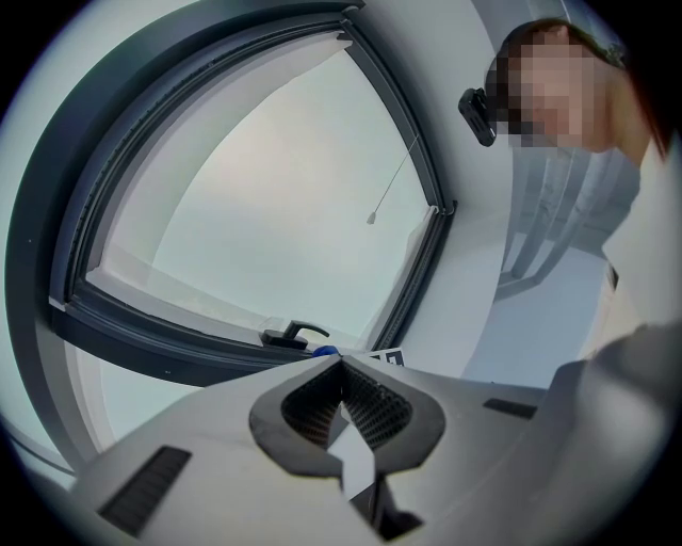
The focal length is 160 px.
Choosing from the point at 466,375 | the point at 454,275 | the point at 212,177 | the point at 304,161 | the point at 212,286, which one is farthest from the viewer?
the point at 454,275

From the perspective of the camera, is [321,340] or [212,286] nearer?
[212,286]

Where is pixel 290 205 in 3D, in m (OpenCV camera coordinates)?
(-0.096, -0.135, 0.293)

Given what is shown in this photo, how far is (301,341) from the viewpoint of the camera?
0.35 m

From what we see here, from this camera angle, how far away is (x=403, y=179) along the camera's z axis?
19.37 inches

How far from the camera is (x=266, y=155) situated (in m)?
0.23

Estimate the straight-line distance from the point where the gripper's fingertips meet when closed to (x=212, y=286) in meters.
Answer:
0.27

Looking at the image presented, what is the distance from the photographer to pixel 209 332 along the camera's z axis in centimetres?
21.2

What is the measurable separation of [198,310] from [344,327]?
15.49 inches

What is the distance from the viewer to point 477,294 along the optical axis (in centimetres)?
48.3

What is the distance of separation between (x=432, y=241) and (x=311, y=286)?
54.9 cm

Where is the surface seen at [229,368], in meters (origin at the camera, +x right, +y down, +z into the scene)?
(-0.178, 0.152, 0.209)

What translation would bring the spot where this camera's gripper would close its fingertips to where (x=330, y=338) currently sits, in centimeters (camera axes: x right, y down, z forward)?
(-3.4, 14.2, 36.1)

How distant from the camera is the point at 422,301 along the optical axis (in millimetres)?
601

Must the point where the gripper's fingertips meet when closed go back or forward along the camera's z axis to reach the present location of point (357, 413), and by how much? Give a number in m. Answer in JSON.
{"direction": "back", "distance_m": 0.027}

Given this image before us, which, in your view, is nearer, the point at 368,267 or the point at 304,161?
the point at 304,161

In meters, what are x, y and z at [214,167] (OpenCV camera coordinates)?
(-0.198, -0.169, 0.190)

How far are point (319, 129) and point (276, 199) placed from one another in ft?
0.61

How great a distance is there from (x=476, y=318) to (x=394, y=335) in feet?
1.01

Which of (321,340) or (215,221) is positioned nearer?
(215,221)

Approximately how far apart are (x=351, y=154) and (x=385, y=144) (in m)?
0.16

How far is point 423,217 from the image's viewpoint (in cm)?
63.9

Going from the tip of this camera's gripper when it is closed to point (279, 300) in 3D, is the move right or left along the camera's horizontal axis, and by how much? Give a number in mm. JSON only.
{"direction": "left", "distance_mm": 137}

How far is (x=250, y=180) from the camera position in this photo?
234 mm

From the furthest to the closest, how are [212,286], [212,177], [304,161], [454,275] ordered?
[454,275] > [304,161] > [212,286] > [212,177]

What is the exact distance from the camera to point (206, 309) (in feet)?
0.78

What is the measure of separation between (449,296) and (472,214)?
1.363 feet
